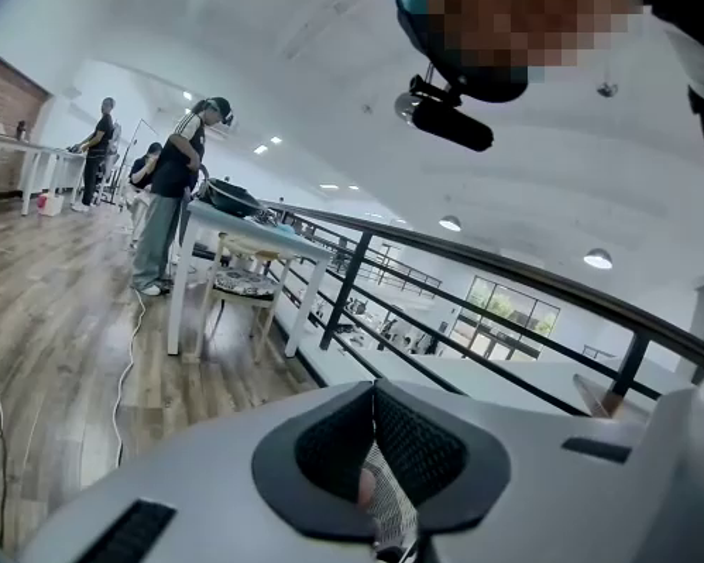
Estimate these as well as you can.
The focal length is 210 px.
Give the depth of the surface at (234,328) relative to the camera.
The distance between the lens and the surface at (234,328) is 139.3 centimeters.

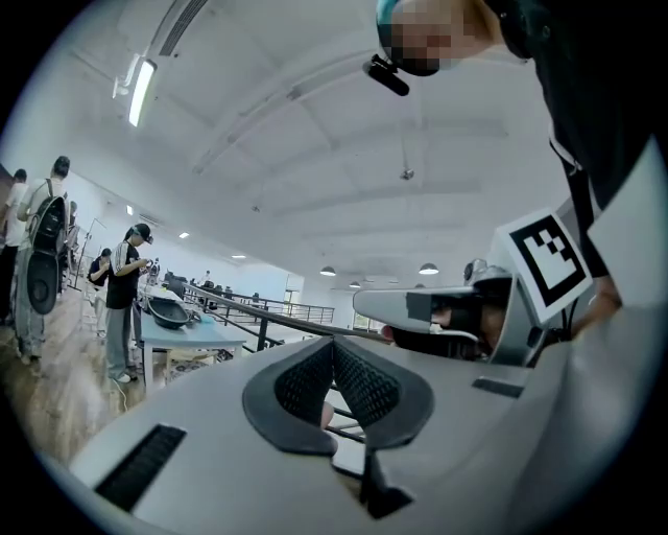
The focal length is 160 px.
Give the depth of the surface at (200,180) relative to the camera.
The distance between the lens and the surface at (200,180) is 251.2 centimeters.

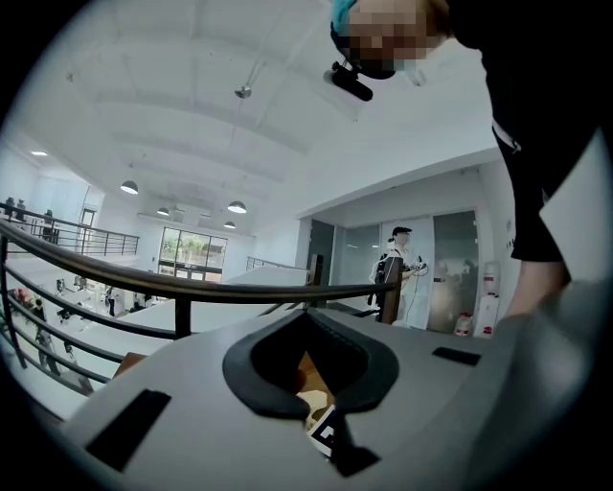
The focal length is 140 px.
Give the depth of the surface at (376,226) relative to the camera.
The distance between the lens and the surface at (376,226) is 363.4 centimeters.

